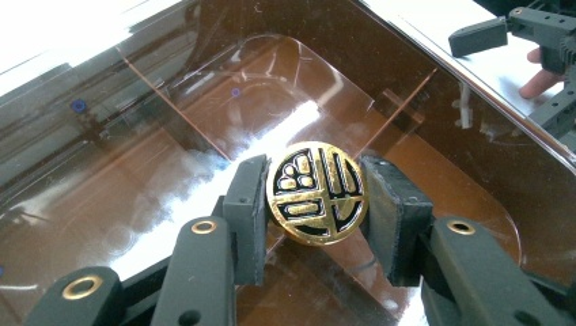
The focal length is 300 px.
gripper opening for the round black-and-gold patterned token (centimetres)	3.2
